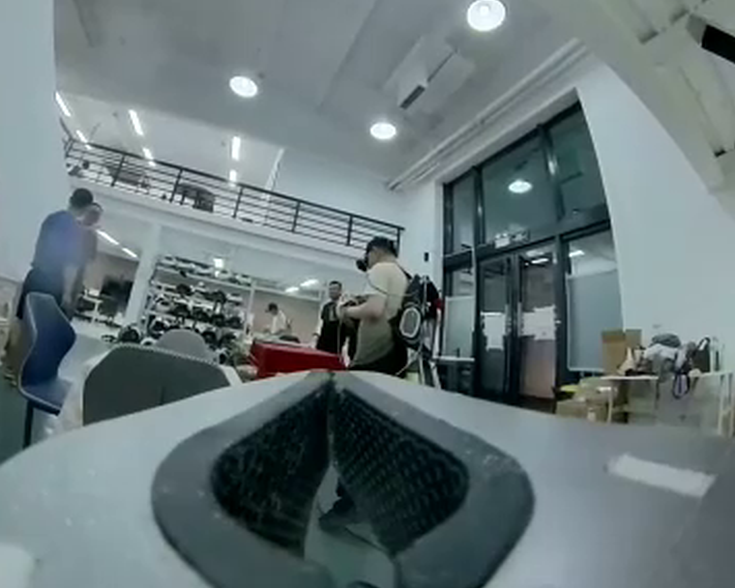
Depth to the point at (127, 243), please. Use meters. -> 5.47 m.
distance camera the point at (508, 309)
Use meters. -> 4.81 m.
Tell me how far into the scene the point at (38, 303) sits, measured from the camera. Use meters. -> 0.90 m.
i need the depth for the point at (255, 73)
Use meters. -> 4.85 m.
Camera-to-point at (386, 201) range? Use meters. -> 7.22 m.
Find the distance between the point at (48, 208) and the camera. Use meters. -> 2.51 m.
Camera-to-point at (421, 234) range? Use meters. -> 6.61 m.
